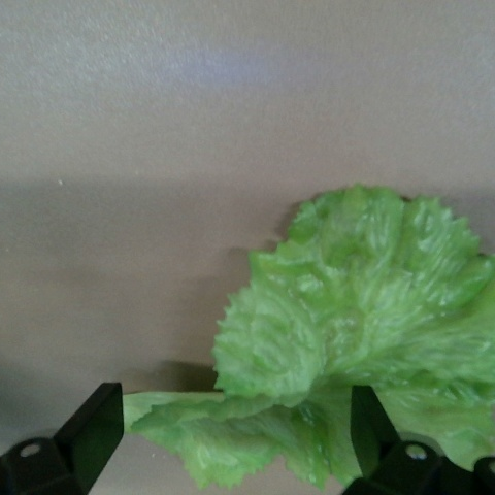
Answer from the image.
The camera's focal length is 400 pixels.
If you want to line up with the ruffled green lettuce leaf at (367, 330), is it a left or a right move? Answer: It's right for the ruffled green lettuce leaf at (367, 330).
